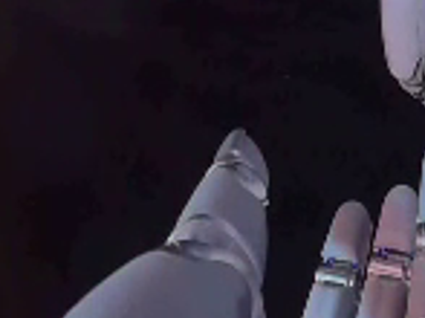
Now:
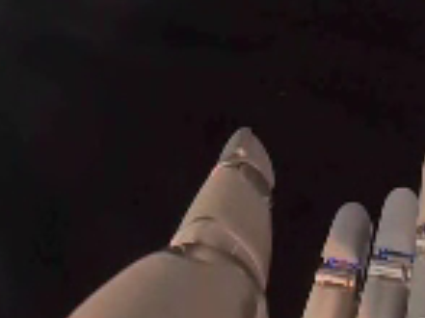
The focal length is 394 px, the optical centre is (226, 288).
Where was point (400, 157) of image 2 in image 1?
[399, 151]
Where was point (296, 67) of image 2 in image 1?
[299, 53]
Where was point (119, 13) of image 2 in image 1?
out of view
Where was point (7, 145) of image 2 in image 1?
[12, 122]
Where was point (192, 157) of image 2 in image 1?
[195, 137]
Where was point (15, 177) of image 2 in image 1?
[21, 154]
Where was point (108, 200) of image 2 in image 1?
[112, 178]
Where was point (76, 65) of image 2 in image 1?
[82, 44]
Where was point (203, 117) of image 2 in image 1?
[207, 98]
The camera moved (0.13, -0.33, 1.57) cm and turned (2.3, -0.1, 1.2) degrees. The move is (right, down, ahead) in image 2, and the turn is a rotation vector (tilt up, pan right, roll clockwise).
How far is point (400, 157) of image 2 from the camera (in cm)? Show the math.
Match in image 1: (399, 151)
Lens distortion: too large to triangulate
Depth: about 49.4 cm
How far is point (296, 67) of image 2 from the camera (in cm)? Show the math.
Match in image 1: (299, 53)
Lens distortion: too large to triangulate
Depth: about 56.4 cm
